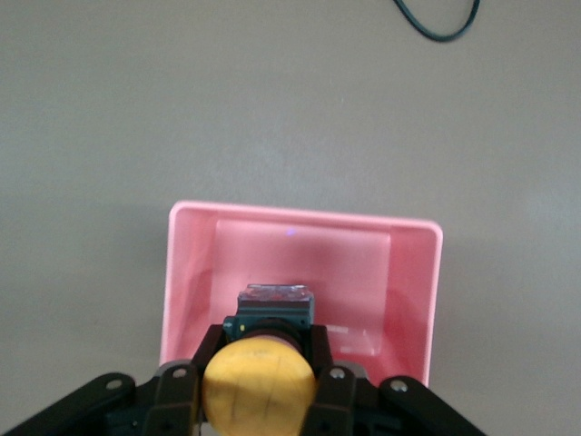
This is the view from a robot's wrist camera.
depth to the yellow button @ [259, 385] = 114 mm
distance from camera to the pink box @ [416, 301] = 213 mm
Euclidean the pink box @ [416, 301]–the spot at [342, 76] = 164 mm
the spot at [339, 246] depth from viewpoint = 258 mm
